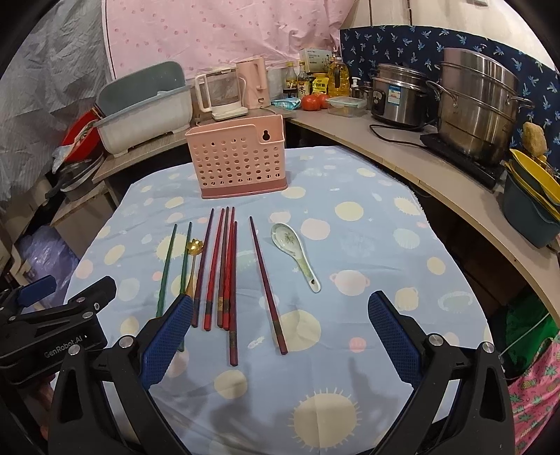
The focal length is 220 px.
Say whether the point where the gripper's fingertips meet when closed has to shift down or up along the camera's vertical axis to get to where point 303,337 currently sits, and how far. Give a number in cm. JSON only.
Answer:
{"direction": "down", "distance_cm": 7.5}

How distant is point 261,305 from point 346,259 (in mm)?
134

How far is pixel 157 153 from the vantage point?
605mm

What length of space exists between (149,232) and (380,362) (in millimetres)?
436

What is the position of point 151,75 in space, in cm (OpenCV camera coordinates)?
(-55.0, -67.6, 60.1)

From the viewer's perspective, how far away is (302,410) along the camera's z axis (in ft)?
0.522

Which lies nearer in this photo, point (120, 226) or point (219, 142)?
point (219, 142)

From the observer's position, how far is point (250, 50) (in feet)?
2.636

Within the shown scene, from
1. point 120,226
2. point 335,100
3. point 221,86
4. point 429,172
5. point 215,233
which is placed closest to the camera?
point 215,233

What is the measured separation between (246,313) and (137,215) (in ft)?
1.210

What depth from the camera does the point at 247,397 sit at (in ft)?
0.562

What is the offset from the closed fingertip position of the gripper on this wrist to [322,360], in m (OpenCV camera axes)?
(0.042, 0.094, 0.068)

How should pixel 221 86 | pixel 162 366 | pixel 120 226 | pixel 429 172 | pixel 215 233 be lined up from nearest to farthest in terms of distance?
1. pixel 162 366
2. pixel 215 233
3. pixel 120 226
4. pixel 429 172
5. pixel 221 86

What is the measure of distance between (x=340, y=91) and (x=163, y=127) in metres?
0.821

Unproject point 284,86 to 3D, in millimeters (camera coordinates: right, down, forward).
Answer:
(16, -842, 1020)

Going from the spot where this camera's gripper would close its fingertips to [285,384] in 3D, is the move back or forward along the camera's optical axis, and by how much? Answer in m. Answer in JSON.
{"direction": "forward", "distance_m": 0.052}

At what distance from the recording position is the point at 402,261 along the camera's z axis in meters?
0.284

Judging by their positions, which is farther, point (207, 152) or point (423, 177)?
point (423, 177)

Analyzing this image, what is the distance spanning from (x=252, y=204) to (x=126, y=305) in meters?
0.288

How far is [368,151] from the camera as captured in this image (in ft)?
1.680

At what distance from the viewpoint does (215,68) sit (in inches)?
31.06

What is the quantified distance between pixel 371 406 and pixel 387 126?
0.855 m

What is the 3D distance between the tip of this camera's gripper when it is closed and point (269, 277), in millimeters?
158

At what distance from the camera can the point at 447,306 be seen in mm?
221

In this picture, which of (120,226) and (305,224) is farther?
(120,226)

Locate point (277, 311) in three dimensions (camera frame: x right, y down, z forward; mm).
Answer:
(-5, 90, 246)

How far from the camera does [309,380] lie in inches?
7.19
